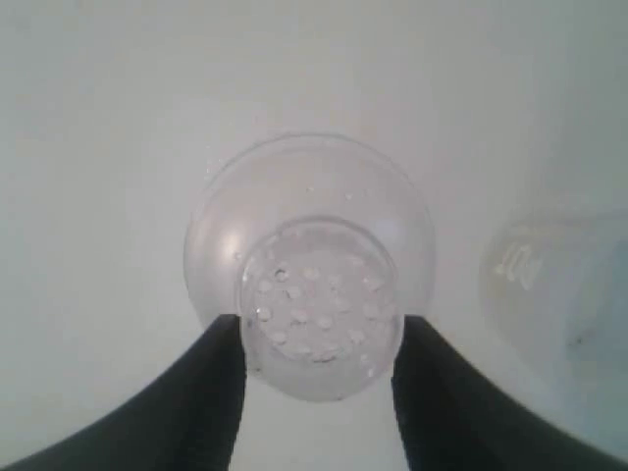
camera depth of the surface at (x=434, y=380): 0.088 meters
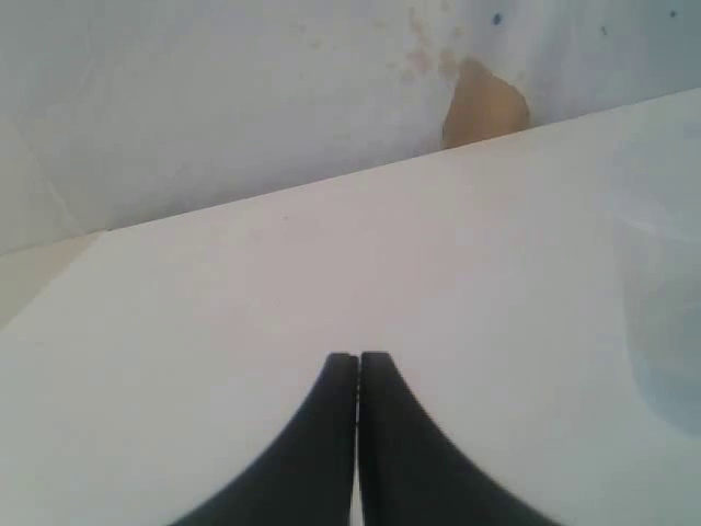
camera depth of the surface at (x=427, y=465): 0.074 meters
